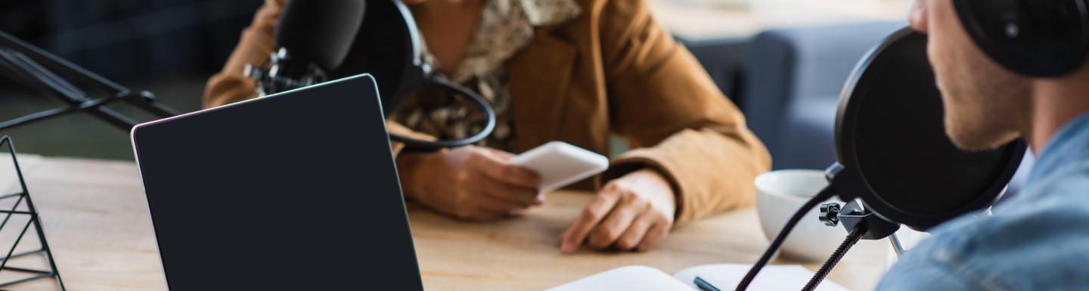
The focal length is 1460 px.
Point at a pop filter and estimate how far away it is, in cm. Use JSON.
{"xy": [910, 142], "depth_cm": 112.6}
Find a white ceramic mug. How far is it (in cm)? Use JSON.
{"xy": [789, 202], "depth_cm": 136.5}
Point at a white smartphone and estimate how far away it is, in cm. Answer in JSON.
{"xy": [561, 164], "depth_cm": 141.7}
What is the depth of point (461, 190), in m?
1.452
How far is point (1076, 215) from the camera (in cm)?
84.2
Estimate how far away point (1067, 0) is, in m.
0.914
